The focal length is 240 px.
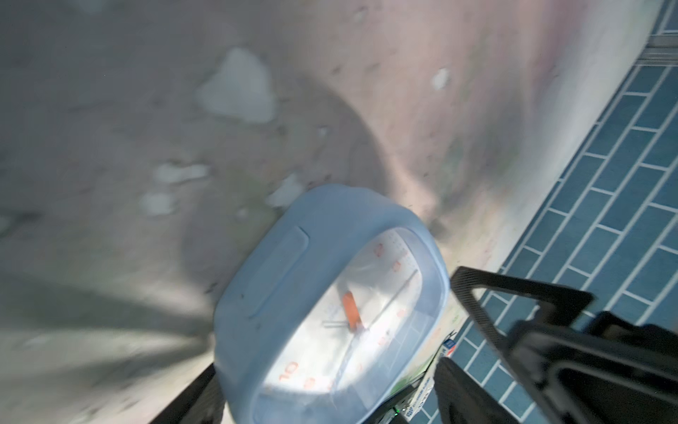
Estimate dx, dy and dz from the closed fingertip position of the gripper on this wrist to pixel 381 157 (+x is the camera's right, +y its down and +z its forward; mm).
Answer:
(24, -81, 18)

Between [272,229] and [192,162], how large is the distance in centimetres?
3.5

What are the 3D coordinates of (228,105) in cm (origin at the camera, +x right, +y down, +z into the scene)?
(-2.8, -3.1, 6.4)

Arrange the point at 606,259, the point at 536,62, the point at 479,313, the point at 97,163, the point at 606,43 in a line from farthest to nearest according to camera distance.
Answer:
1. the point at 606,259
2. the point at 606,43
3. the point at 536,62
4. the point at 479,313
5. the point at 97,163

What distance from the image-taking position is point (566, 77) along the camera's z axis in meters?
0.233

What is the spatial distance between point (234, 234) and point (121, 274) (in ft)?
0.104

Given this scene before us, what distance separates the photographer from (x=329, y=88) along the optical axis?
8.0 centimetres

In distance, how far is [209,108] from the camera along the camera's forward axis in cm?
6.2

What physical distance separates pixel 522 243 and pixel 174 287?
0.680 m

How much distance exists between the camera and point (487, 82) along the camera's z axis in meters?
0.144

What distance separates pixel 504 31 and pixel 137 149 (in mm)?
180

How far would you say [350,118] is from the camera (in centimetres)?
9.2

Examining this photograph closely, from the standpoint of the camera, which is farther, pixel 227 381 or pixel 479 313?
pixel 479 313

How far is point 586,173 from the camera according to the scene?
494mm

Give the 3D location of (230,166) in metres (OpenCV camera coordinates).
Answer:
(-0.031, -0.017, 0.072)

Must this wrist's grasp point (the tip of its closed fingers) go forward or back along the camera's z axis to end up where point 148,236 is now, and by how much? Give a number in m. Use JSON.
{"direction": "back", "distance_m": 0.029}

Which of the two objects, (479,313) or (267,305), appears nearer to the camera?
(267,305)

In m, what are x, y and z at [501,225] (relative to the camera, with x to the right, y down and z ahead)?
(0.256, -0.002, 0.356)

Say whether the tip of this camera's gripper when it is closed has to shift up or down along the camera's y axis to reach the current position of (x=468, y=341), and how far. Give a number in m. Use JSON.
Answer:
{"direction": "down", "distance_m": 0.215}

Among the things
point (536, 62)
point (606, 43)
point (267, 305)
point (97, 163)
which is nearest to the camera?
point (97, 163)

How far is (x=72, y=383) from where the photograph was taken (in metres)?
0.071

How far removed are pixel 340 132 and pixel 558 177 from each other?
0.606 metres

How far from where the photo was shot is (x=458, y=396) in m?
0.074

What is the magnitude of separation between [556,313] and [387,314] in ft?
0.308

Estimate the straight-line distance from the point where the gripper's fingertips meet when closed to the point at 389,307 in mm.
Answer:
54

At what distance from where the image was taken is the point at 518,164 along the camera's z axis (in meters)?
0.266

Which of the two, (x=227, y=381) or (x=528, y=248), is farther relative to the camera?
(x=528, y=248)
